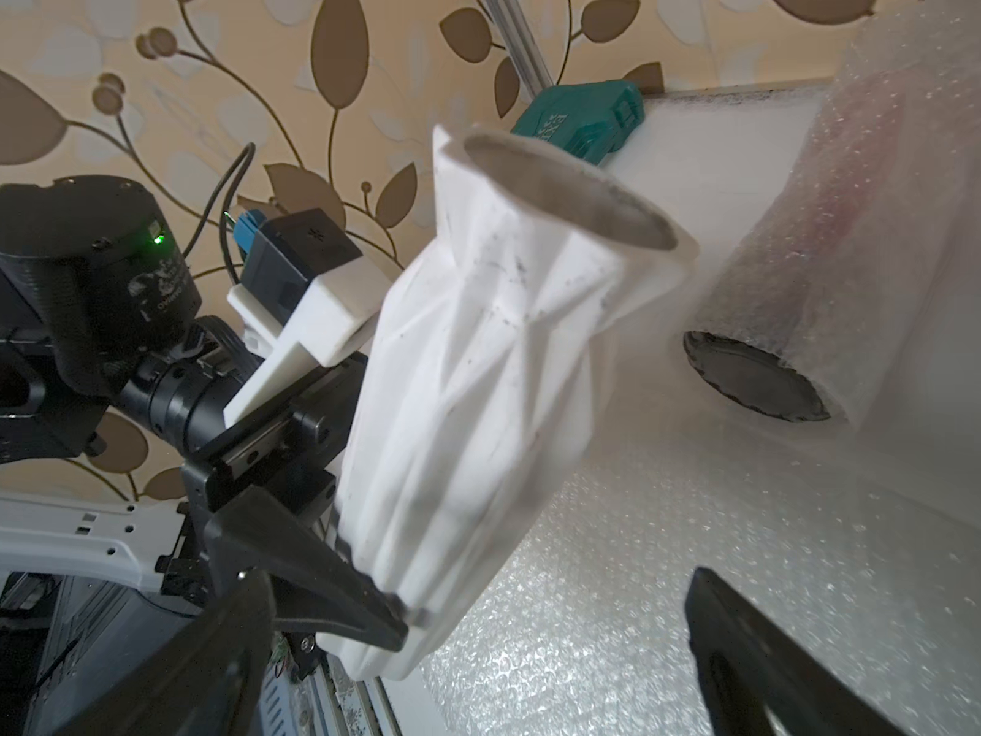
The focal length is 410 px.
Operator: Compute the displacement from the fingertips to the bubble wrap @ (821, 289) in the end-effector frame. Use a full sentence.
Robot: The arm brings its fingertips to the bubble wrap @ (821, 289) by translating the gripper 21.2 cm to the right, 1.2 cm up and 18.3 cm forward.
